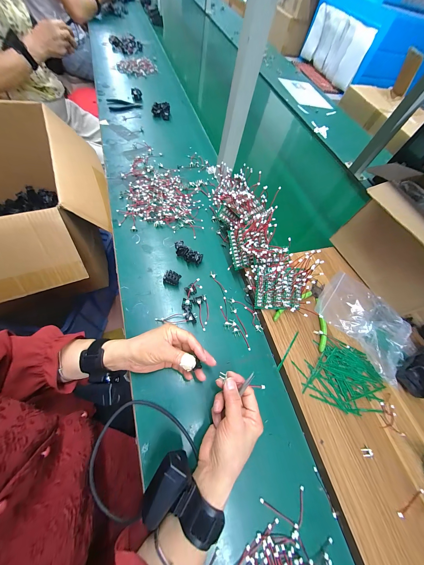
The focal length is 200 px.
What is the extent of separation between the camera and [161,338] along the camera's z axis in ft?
0.985

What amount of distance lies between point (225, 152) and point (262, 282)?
403 millimetres

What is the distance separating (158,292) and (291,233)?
820mm

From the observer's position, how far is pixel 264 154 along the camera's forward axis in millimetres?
1093

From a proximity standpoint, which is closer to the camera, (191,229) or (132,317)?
(132,317)

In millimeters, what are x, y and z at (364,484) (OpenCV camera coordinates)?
(223, 295, 290)

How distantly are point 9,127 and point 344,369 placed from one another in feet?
3.744

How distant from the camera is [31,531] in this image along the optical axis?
18.1cm

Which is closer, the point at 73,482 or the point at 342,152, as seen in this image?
the point at 73,482

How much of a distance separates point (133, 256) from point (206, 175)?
1.135 feet

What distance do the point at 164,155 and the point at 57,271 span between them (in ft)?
1.481

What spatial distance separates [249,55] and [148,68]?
804mm

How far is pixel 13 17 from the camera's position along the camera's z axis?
639mm

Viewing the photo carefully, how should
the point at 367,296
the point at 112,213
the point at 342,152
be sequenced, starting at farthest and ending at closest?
the point at 342,152, the point at 112,213, the point at 367,296

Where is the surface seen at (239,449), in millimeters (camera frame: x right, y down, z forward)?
(33, 200, 239)

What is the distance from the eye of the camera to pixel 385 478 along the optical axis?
0.970 feet

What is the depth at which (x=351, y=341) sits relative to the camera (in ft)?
1.294

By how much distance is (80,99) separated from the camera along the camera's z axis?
1218mm

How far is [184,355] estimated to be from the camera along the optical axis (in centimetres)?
29.1

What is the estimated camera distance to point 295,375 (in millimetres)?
345

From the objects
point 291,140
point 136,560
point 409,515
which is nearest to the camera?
point 136,560

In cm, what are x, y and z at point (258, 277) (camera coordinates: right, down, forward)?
(8.7, -1.0, 37.1)

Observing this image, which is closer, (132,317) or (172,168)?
(132,317)
